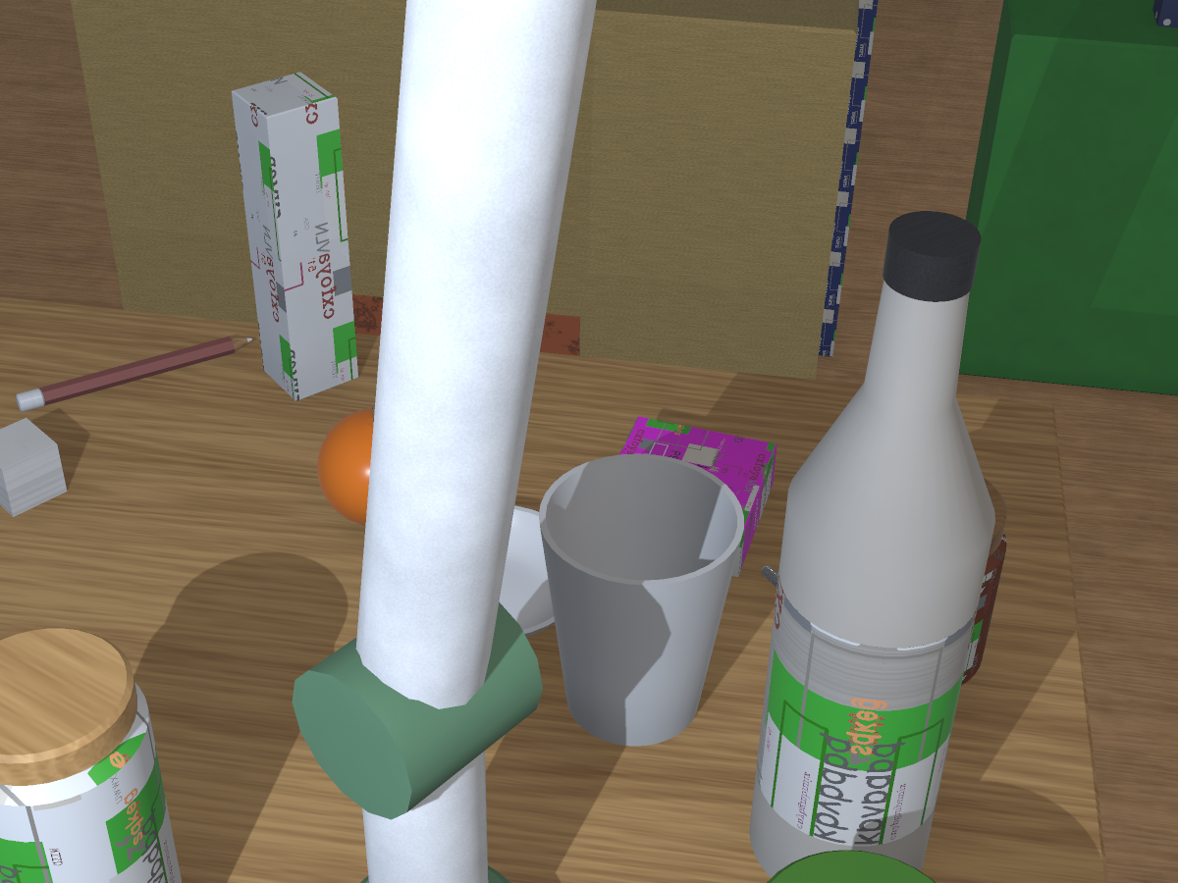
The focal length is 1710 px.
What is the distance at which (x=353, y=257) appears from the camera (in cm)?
209.8

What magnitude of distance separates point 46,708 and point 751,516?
1.307 feet

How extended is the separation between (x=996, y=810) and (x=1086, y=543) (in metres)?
1.47

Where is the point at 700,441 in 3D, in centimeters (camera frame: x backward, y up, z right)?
(-92.1, 0.0, 6.0)

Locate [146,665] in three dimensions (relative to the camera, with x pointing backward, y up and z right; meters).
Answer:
(-0.818, -0.107, -0.211)

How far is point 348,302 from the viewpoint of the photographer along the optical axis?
0.98 meters

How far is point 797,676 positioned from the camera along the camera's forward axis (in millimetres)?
652

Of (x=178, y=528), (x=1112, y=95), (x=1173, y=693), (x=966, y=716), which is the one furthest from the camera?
(x=1112, y=95)

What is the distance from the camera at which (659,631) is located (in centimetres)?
72.7

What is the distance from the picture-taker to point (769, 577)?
2.852 ft

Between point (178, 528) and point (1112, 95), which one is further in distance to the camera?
point (1112, 95)

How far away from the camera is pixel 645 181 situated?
197.6 cm

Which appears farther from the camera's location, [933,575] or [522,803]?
[522,803]

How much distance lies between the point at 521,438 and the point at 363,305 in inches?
66.01

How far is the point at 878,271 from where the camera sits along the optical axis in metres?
2.67

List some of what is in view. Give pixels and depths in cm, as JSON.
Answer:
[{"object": "pencil", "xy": [129, 373], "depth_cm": 99.8}, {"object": "bottle", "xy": [879, 580], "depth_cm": 60.3}]

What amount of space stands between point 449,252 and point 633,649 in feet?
1.11

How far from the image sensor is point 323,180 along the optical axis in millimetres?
924
